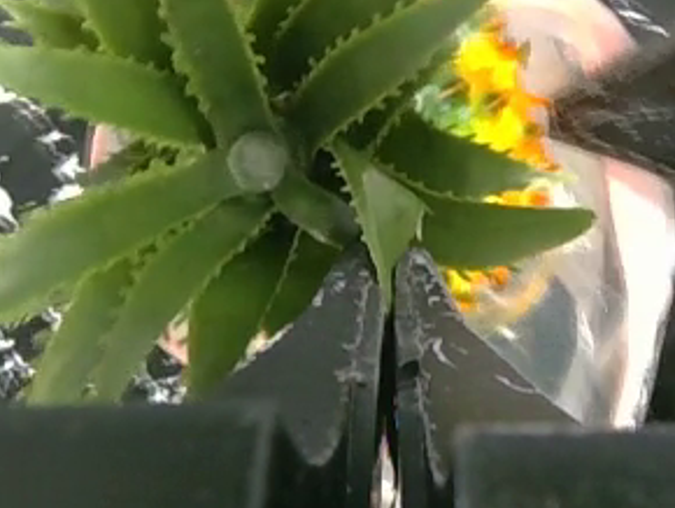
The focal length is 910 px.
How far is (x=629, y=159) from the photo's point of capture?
230 mm

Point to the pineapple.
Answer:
[245,161]

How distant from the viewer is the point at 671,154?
22.1cm

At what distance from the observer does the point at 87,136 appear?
49.6 centimetres

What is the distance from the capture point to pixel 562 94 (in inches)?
9.18

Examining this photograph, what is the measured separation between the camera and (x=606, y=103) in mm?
226

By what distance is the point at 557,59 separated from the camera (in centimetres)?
22.9

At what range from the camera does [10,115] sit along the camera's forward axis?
0.494 metres
